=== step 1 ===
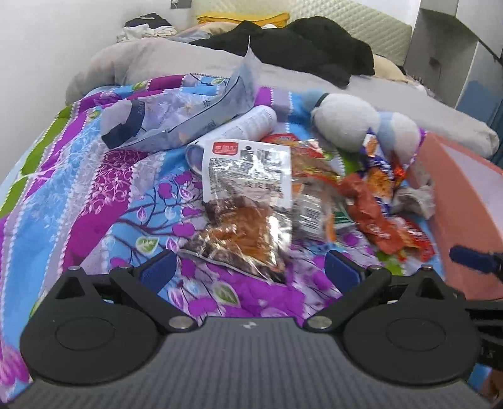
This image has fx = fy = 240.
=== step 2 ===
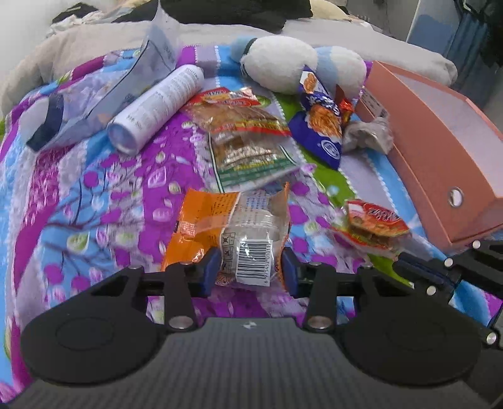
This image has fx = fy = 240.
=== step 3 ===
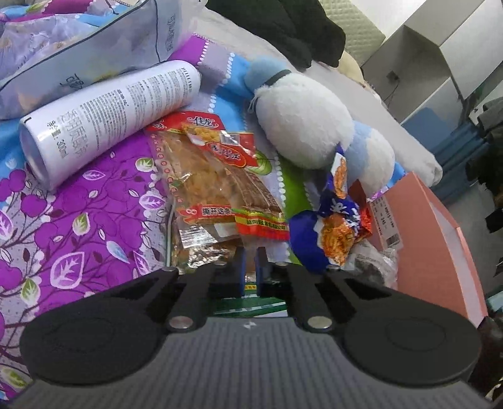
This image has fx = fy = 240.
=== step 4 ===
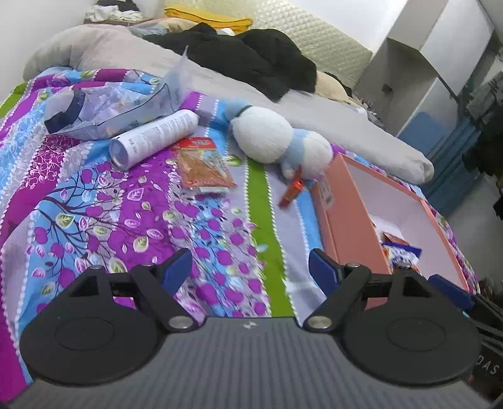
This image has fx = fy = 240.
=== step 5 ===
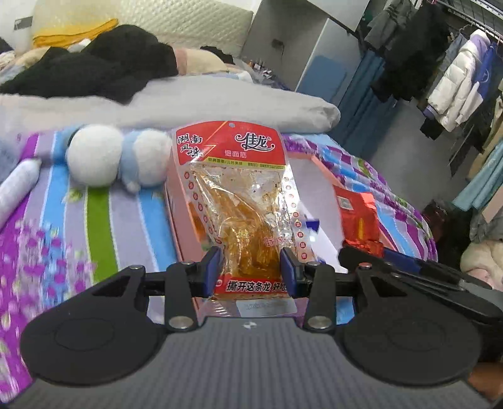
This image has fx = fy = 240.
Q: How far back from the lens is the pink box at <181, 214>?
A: about 32.7 centimetres
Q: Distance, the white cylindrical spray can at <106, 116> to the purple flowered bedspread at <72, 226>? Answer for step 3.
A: about 8.3 centimetres
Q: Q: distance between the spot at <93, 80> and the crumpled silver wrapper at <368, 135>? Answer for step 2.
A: about 47.0 centimetres
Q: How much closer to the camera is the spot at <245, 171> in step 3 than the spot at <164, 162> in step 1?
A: 8.3 centimetres
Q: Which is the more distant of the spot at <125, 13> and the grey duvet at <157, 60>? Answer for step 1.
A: the spot at <125, 13>
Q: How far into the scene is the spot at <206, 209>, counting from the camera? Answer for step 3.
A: about 16.9 centimetres
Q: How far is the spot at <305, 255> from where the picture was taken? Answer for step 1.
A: about 26.6 centimetres
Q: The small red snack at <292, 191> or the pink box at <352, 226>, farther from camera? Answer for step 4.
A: the small red snack
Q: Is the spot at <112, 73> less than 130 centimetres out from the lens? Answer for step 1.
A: yep
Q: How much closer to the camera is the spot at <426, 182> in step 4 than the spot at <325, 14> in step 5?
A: 39.1 centimetres
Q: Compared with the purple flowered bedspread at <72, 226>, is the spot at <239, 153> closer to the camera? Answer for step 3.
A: nope
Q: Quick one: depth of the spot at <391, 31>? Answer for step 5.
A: about 110.9 centimetres
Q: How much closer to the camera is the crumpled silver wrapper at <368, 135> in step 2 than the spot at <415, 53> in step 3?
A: 117.9 centimetres
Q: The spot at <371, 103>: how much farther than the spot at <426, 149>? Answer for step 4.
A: about 49.7 centimetres
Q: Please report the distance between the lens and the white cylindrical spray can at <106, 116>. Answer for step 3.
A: about 14.4 centimetres
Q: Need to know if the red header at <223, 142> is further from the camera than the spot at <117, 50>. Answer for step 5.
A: nope
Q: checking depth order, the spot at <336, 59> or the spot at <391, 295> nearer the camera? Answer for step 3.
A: the spot at <391, 295>
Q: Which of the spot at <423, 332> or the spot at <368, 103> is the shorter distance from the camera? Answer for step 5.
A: the spot at <423, 332>
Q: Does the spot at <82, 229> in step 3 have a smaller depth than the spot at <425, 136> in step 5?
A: yep
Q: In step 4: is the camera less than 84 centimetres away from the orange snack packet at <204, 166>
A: yep
